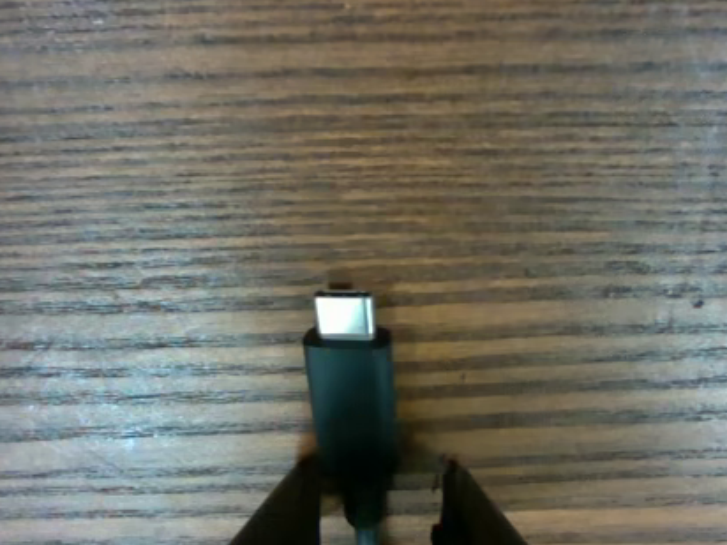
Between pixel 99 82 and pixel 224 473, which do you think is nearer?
pixel 99 82

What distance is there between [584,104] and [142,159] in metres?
0.056

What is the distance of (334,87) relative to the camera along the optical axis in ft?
0.228

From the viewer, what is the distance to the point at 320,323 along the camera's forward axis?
0.261 ft

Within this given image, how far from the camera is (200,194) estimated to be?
0.248ft

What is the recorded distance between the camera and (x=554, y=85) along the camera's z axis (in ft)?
0.224

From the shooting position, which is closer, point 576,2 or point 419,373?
point 576,2

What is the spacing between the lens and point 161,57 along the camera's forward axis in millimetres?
69

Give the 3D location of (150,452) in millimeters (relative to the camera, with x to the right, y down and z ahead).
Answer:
(-35, 29, 93)

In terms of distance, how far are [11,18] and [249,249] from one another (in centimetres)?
3.8

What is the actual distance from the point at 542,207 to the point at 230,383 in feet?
0.171

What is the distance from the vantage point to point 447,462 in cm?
9.0

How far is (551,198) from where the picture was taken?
7.4 centimetres

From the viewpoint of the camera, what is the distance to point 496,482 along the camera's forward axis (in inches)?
3.66

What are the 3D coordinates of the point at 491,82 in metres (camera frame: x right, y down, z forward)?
(0.015, -0.023, 0.068)

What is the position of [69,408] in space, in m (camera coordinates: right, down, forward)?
(-0.046, 0.021, 0.090)

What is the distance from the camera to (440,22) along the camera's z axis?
66 millimetres

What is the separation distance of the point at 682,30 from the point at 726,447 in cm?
6.4

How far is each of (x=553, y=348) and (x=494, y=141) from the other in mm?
32
